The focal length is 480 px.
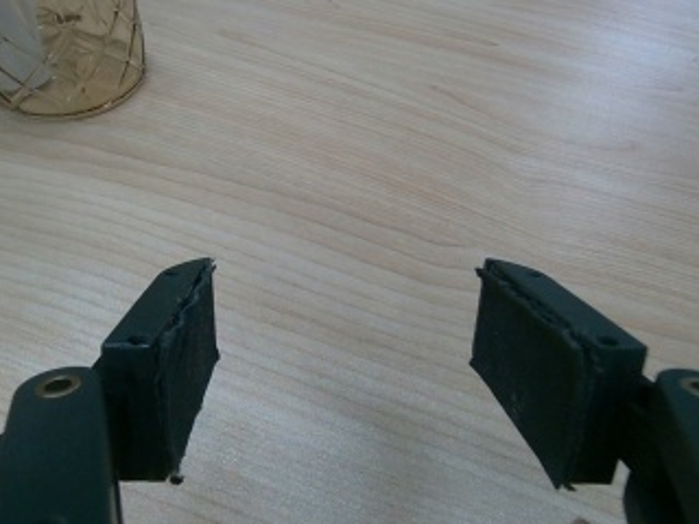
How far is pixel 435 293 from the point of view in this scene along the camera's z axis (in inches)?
6.53

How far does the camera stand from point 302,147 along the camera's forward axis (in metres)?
0.201

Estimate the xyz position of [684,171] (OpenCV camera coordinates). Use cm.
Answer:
(14.7, -4.0, 22.4)

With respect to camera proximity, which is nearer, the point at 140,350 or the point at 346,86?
the point at 140,350

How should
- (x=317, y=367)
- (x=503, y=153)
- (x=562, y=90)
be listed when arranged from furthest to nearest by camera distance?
(x=562, y=90), (x=503, y=153), (x=317, y=367)

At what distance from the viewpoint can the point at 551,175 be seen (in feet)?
0.690

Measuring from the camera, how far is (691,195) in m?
0.215

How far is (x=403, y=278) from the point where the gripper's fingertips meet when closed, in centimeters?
5.9

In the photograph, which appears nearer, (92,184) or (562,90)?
(92,184)

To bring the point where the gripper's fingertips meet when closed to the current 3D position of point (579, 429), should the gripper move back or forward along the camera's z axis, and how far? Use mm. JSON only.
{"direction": "back", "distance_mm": 39}

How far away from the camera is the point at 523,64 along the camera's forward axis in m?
0.262

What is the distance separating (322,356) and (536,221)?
0.341 ft

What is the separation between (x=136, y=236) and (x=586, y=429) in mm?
146

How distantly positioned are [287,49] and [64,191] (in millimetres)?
136

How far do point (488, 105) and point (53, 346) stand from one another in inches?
8.31

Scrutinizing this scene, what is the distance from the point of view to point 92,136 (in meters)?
0.189

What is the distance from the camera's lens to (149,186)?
0.177 metres

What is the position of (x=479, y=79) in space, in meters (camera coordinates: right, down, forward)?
(0.065, -0.093, 0.248)

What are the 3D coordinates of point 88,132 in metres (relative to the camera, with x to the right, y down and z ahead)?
(-0.110, -0.055, 0.191)

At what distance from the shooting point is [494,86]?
0.247m

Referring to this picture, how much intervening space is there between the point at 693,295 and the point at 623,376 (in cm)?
13.8

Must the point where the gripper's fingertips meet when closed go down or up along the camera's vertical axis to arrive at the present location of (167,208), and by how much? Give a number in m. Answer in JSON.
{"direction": "up", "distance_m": 0.026}

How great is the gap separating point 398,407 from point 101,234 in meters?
0.117

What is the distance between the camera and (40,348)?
134 millimetres

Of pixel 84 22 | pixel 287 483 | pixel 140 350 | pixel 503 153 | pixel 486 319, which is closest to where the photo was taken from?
pixel 140 350

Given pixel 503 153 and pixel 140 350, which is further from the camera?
pixel 503 153

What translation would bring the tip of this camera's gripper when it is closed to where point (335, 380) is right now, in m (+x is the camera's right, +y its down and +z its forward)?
(-0.003, 0.029, 0.030)
